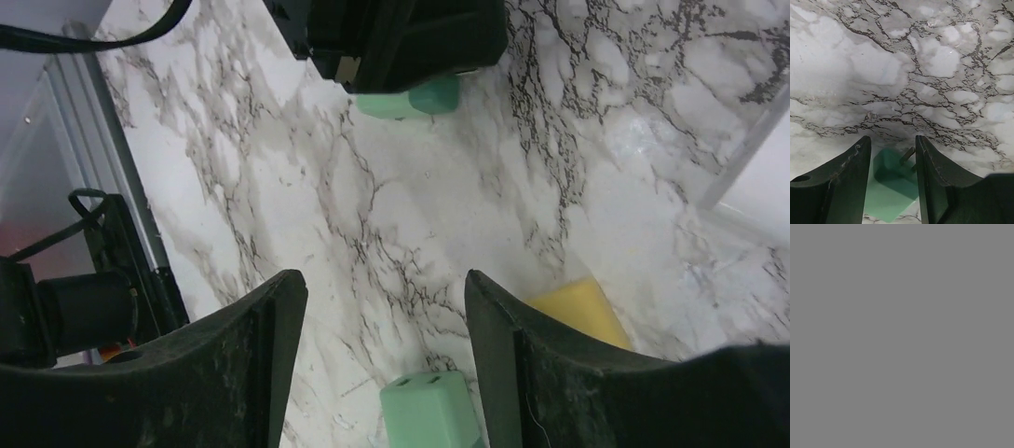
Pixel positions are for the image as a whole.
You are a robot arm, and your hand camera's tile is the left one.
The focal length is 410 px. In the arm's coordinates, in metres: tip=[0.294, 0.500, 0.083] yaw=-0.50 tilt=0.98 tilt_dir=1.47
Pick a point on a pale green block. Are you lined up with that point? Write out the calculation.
Pale green block: pixel (433, 406)
Going straight down, the gripper lands at: (453, 262)
Error right in the picture ≈ -0.001 m
Error up in the picture ≈ -0.064 m
Picture right, in the arm's axes = (cos(yaw), sin(yaw)) = (cos(-0.50), sin(-0.50)) = (0.878, -0.479)
Picture up, in the arm's axes = (-sin(yaw), cos(yaw)) = (0.479, 0.878)
Move = error right × picture right + error up × picture up = -0.001 × (0.878, -0.479) + (-0.064) × (0.479, 0.878) = (-0.032, -0.056) m
Target = tip + move = (0.294, 0.500) + (-0.032, -0.056) = (0.262, 0.444) m
Distance to move = √((-0.032)² + (-0.056)²) = 0.064 m
Lined up (within 0.02 m)? 0.064 ≥ 0.02, so no
